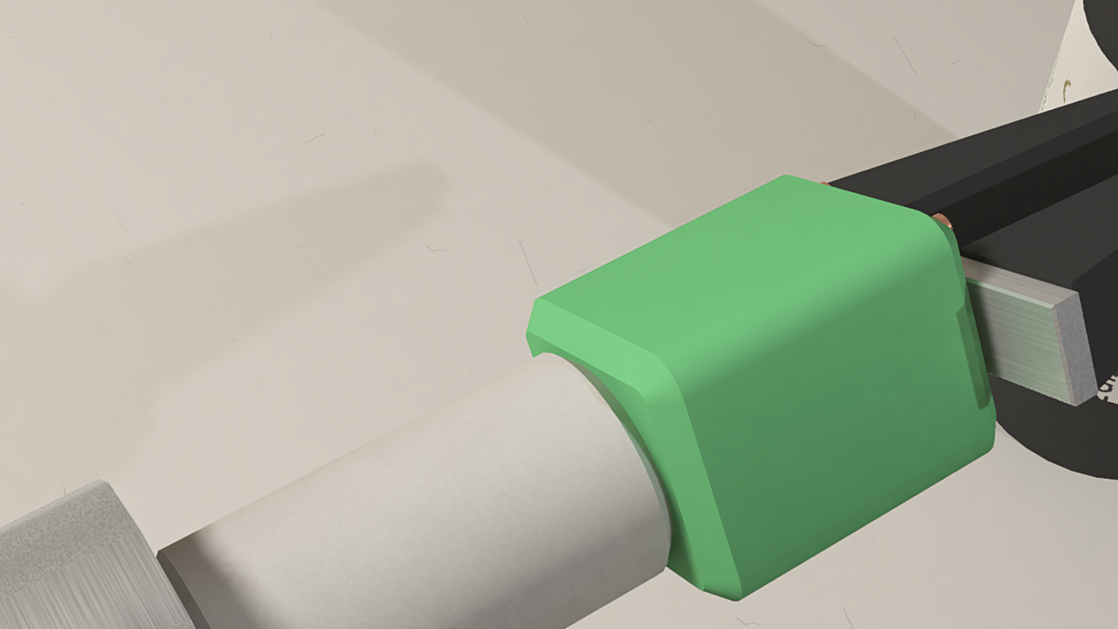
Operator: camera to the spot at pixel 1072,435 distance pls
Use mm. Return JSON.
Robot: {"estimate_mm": 529}
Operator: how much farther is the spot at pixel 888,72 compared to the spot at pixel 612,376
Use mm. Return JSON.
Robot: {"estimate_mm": 360}
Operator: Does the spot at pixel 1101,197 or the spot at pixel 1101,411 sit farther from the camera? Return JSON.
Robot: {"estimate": "spot at pixel 1101,411"}
